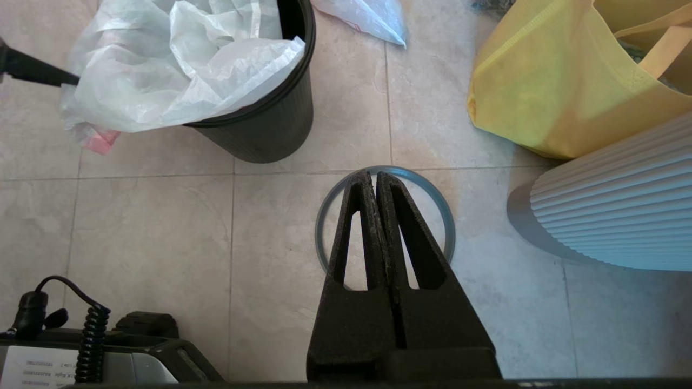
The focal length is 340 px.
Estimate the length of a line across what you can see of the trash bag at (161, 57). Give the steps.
Actual size ~ 28.0 cm
Opposite edges: (62, 90), (279, 20)
Size in pixels = sqrt((279 - 62)**2 + (90 - 20)**2) = 228 px
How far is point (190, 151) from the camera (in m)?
0.678
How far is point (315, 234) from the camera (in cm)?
64.3
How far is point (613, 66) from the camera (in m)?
0.362
